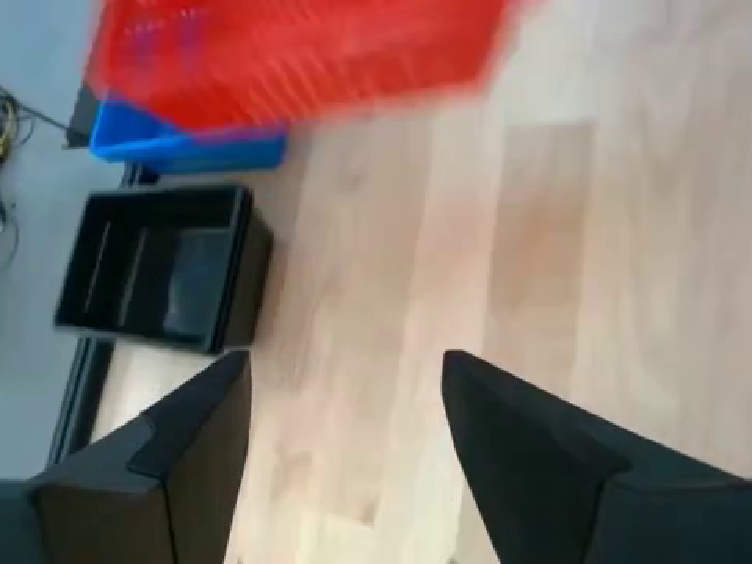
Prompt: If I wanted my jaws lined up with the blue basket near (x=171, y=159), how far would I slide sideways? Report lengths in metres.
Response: My estimate is 0.112 m left.

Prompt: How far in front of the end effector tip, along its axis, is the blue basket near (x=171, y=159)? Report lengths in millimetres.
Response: I'd say 301 mm.

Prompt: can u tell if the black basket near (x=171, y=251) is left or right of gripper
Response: Left.

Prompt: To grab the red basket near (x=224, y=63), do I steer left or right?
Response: The red basket near (x=224, y=63)? left.

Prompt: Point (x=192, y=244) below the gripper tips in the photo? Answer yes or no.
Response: No.

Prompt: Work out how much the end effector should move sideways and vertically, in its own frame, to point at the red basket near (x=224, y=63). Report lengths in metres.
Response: Go 0.037 m left and 0.068 m up.

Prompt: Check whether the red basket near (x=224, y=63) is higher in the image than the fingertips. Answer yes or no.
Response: Yes.

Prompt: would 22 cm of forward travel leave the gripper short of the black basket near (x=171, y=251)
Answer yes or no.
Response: yes

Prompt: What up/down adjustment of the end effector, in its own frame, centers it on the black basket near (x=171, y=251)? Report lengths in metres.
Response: Go 0.061 m down.

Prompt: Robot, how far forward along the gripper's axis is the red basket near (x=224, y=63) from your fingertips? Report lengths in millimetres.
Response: Roughly 91 mm ahead of the tips.

